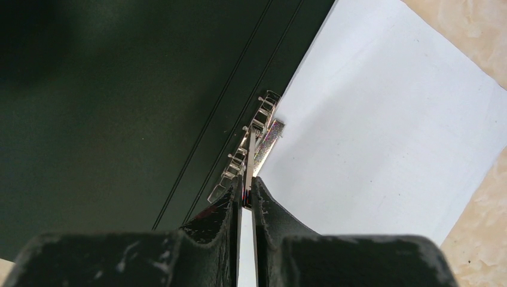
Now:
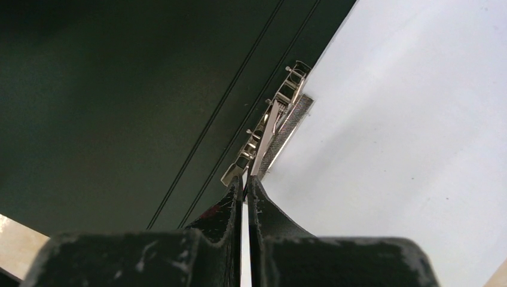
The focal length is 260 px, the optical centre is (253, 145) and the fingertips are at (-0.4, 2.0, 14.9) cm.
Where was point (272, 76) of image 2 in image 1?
[246, 105]
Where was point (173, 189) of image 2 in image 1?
[162, 211]
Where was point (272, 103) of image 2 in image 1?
[250, 129]
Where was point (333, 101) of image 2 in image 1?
[301, 124]
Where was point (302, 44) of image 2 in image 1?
[271, 76]
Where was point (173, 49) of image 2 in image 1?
[158, 89]
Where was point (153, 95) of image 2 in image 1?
[140, 129]
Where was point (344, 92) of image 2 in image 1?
[309, 118]
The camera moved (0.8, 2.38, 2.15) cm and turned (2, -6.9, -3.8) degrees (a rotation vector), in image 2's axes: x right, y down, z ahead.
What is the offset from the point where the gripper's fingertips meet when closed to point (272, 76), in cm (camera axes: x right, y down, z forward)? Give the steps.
Same point in image 1: (246, 105)
Lens distortion: small
Without the rotation = (246, 105) rotated by (-2, 6.9, 3.8) degrees = (280, 115)
Disparity in y = 115 − 76 = 39 px
Pixels from centre = 115 − 145 = -30 px
Depth = (focal length × move down − pixels from centre × move ahead) ÷ disparity = (260 × 2.38 − (-30) × 2.15) ÷ 39 = (618.8 − (-64.5)) ÷ 39 = 683.3 ÷ 39 = 17.5 cm
Right of the camera = (x − centre x) × depth ÷ focal length = (272 − 253) × 17.5 ÷ 260 = 1.3 cm
Down from the camera = (y − centre y) × depth ÷ focal length = (76 − 145) × 17.5 ÷ 260 = -4.6 cm
Offset = (right, down, depth) − fingertips = (1.3, -4.6, 17.5) − (-0.4, 2.0, 14.9) = (1.7, -6.6, 2.6) cm
Between the fingers? no
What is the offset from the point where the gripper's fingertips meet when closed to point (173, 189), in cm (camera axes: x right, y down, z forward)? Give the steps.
Same point in image 1: (162, 211)
Lens distortion: small
Without the rotation = (162, 211) rotated by (-2, 6.9, 3.8) degrees = (191, 213)
Disparity in y = 213 − 189 = 24 px
Pixels from centre = 213 − 145 = 68 px
Depth = (focal length × move down − pixels from centre × move ahead) ÷ disparity = (260 × 2.38 − 68 × 2.15) ÷ 24 = (618.8 − 146.2) ÷ 24 = 472.6 ÷ 24 = 19.7 cm
Right of the camera = (x − centre x) × depth ÷ focal length = (173 − 253) × 19.7 ÷ 260 = -6.1 cm
Down from the camera = (y − centre y) × depth ÷ focal length = (189 − 145) × 19.7 ÷ 260 = 3.3 cm
Offset = (right, down, depth) − fingertips = (-6.1, 3.3, 19.7) − (-0.4, 2.0, 14.9) = (-5.7, 1.3, 4.8) cm
Between the fingers? no
